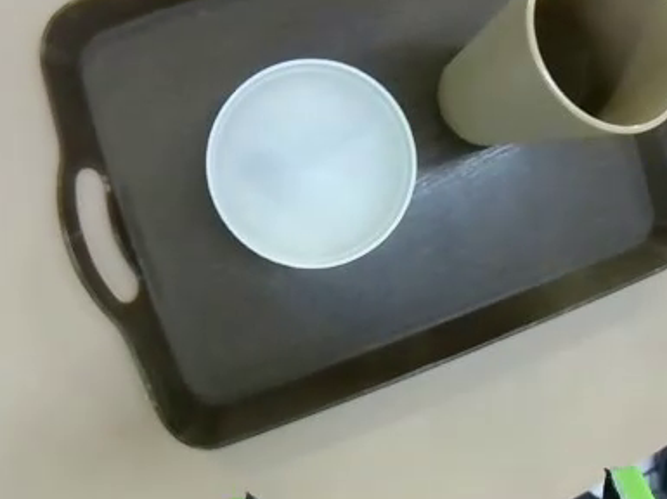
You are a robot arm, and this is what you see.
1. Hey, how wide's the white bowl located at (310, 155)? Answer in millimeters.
125mm
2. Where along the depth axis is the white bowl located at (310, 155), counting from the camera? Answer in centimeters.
37.2cm
